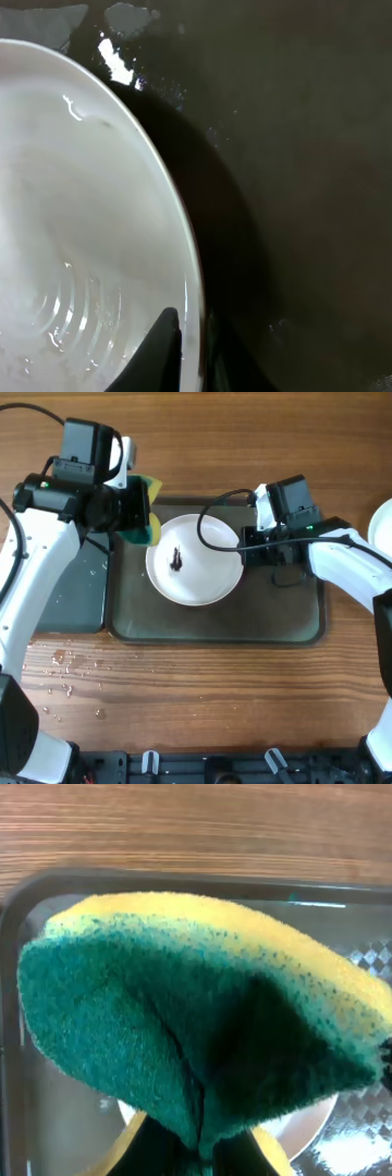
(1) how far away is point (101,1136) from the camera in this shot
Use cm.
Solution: About 25.1 centimetres
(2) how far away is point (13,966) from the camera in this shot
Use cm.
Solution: About 23.3 centimetres
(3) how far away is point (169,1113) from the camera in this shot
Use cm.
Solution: About 6.6 centimetres
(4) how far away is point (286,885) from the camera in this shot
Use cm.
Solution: About 28.9 centimetres
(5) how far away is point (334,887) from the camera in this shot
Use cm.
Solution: About 30.5 centimetres
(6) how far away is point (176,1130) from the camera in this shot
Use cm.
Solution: About 6.8 centimetres
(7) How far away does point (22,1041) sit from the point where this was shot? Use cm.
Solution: About 23.5 centimetres
